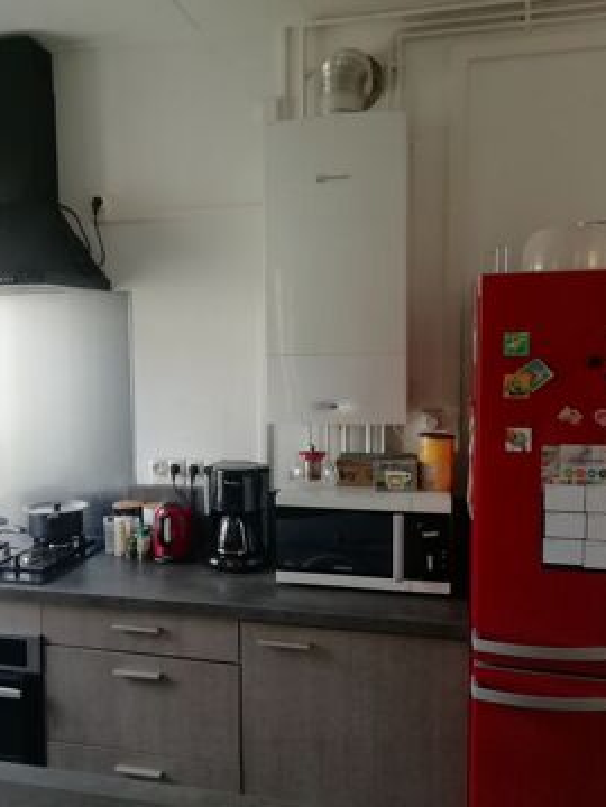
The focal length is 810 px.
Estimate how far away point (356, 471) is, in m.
2.397
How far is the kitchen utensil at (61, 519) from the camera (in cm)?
279.2
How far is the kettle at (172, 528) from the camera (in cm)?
265.9
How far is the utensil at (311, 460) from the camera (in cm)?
249.5
